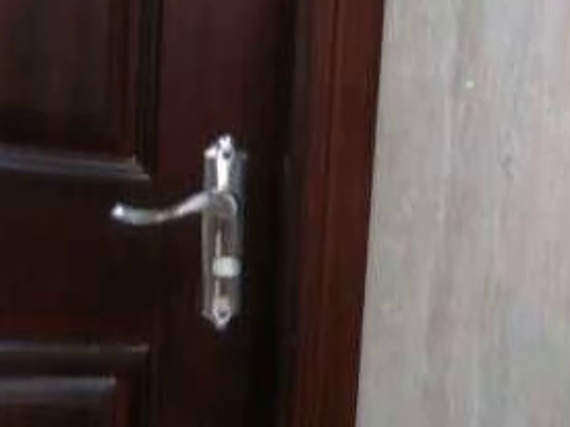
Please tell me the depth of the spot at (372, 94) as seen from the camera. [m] ~0.673 m
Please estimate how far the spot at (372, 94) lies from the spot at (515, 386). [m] ~0.308 m
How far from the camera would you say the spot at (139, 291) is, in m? ~0.781 m
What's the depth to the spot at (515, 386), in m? ~0.748 m
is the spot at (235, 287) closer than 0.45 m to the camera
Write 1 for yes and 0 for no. 0
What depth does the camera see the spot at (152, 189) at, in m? ~0.775 m
